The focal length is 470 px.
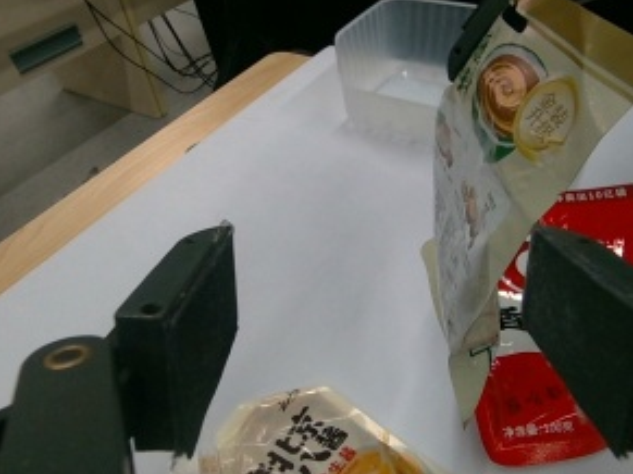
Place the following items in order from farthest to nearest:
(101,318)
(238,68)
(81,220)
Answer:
(238,68)
(81,220)
(101,318)

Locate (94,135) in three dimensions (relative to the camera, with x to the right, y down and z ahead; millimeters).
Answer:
(-793, -362, 1702)

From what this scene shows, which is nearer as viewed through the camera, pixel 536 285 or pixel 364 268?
pixel 536 285

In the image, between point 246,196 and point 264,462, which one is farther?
point 246,196

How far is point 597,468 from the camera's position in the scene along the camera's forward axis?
0.253 m

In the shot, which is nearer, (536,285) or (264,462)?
(536,285)

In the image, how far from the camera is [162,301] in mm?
72

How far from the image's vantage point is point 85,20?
4.615ft

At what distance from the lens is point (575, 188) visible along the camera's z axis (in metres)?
0.407

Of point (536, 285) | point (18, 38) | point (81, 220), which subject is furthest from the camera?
point (18, 38)

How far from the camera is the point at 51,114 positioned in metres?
1.834

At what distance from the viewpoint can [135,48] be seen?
5.117ft

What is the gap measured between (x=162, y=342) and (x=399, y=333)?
0.899ft

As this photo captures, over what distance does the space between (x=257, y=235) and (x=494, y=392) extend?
22.3 cm

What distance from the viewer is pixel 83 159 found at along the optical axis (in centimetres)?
160.1

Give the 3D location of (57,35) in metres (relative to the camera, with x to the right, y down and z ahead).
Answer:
(-0.742, -0.577, 1.360)

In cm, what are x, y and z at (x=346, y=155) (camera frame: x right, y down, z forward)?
(3.1, -8.2, 47.3)

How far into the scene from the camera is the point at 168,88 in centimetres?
179.1

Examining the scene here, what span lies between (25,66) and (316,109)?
3.846 feet

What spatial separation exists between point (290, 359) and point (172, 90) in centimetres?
170.0

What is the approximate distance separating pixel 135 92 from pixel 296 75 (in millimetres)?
1311

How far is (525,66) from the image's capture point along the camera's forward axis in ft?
0.483

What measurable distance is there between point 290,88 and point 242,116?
3.11 inches
